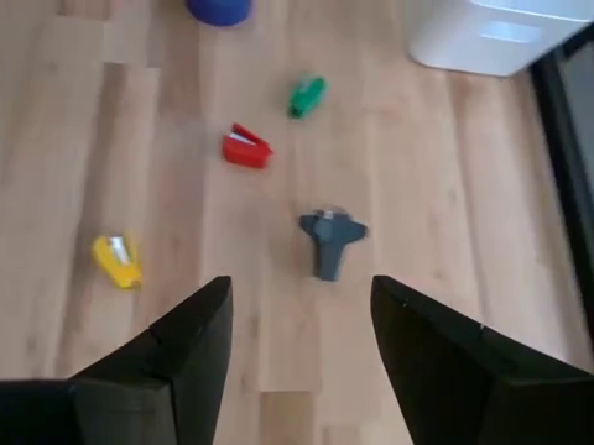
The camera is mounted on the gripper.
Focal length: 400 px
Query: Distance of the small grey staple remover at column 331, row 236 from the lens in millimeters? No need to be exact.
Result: Estimated at 272 millimeters.
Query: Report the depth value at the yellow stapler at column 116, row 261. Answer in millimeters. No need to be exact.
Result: About 254 millimeters.
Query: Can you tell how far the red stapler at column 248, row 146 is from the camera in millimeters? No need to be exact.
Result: Looks like 304 millimeters.
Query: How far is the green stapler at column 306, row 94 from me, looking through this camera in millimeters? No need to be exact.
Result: It's 331 millimeters away.
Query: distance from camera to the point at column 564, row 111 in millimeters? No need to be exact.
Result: It's about 397 millimeters away.
